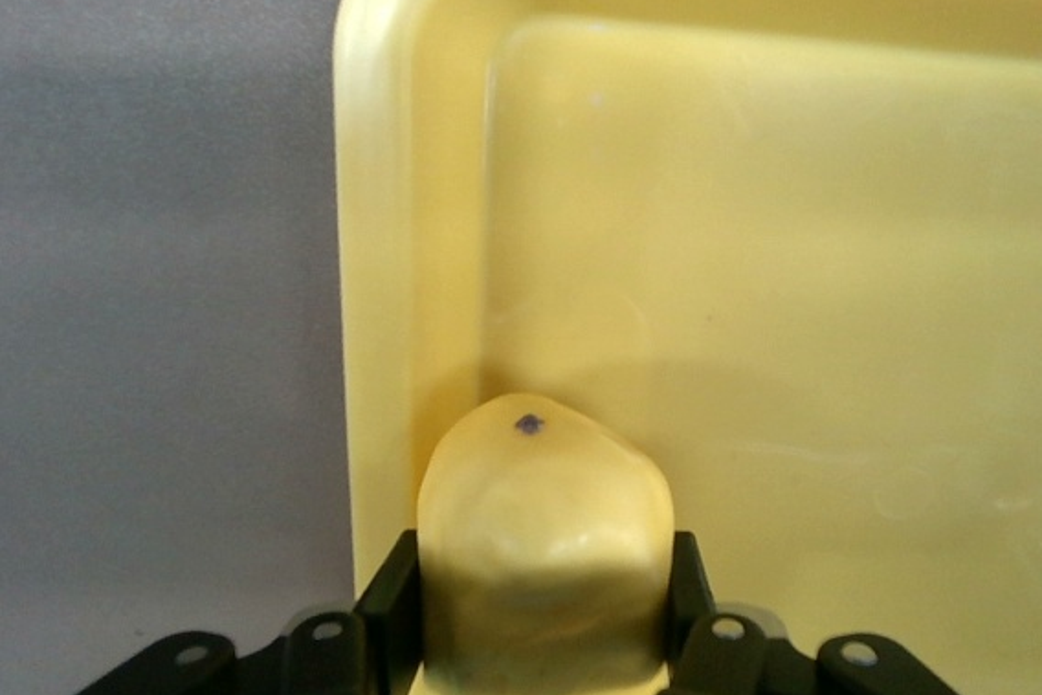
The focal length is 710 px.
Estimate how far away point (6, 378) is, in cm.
18.8
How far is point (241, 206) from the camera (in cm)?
17.0
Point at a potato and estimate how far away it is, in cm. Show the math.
Pixel: (543, 558)
Opposite edges: (421, 551), (670, 551)
Size in the image = 670 − 421 = 249 px
Real size ≈ 4.9 cm
Distance = focal length × real size / size in the image = 710 × 4.9 / 249 = 14.0 cm
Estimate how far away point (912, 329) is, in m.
0.176
